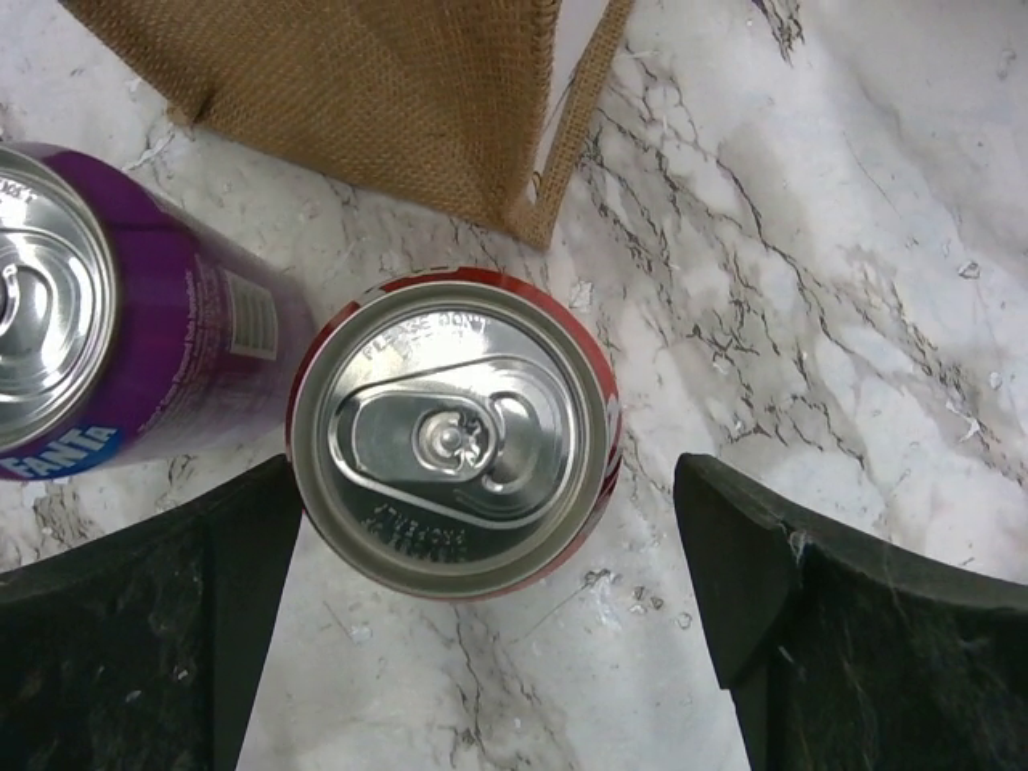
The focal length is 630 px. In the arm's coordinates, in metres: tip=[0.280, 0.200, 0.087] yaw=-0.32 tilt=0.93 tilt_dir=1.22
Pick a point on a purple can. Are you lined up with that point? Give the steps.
Purple can: pixel (155, 341)
Spot straight below the gripper: (488, 466)
Error right in the picture ~ -0.061 m
Error up in the picture ~ 0.025 m
Picture right, in the arm's axes = (cos(yaw), sin(yaw)) = (cos(-0.32), sin(-0.32)) = (0.949, -0.315)
Picture up, in the arm's axes = (-sin(yaw), cos(yaw)) = (0.315, 0.949)
Move = error right * picture right + error up * picture up = -0.061 * (0.949, -0.315) + 0.025 * (0.315, 0.949) = (-0.050, 0.043) m
Goal = tip + move = (0.280, 0.200) + (-0.050, 0.043) = (0.230, 0.243) m
Length of the move = sqrt((-0.050)**2 + 0.043**2) = 0.066 m
Lined up (within 0.02 m)? 0.066 >= 0.02, so no
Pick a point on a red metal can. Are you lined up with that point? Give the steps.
Red metal can: pixel (455, 418)
Spot straight below the gripper: (488, 466)
Error right in the picture ~ -0.006 m
Error up in the picture ~ 0.011 m
Picture right, in the arm's axes = (cos(yaw), sin(yaw)) = (cos(-0.32), sin(-0.32)) = (0.949, -0.315)
Picture up, in the arm's axes = (-sin(yaw), cos(yaw)) = (0.315, 0.949)
Move = error right * picture right + error up * picture up = -0.006 * (0.949, -0.315) + 0.011 * (0.315, 0.949) = (-0.002, 0.012) m
Goal = tip + move = (0.280, 0.200) + (-0.002, 0.012) = (0.278, 0.212) m
Length of the move = sqrt((-0.002)**2 + 0.012**2) = 0.012 m
Lined up (within 0.02 m)? 0.012 < 0.02, so yes
